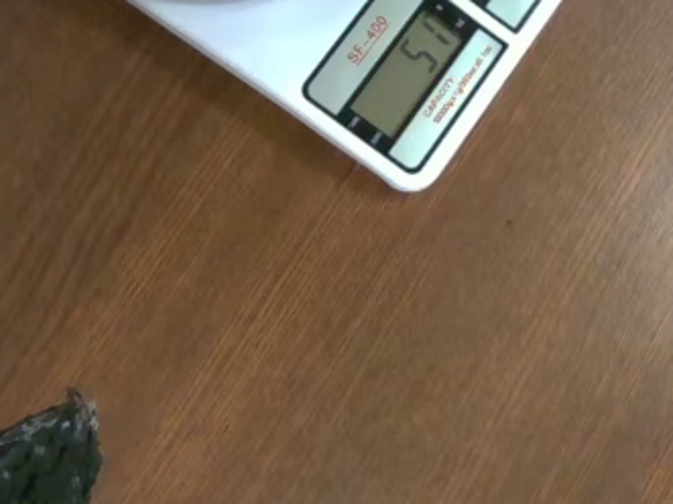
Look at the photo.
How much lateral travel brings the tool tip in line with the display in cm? 0.3 centimeters to the right
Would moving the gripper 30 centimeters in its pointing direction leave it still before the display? no
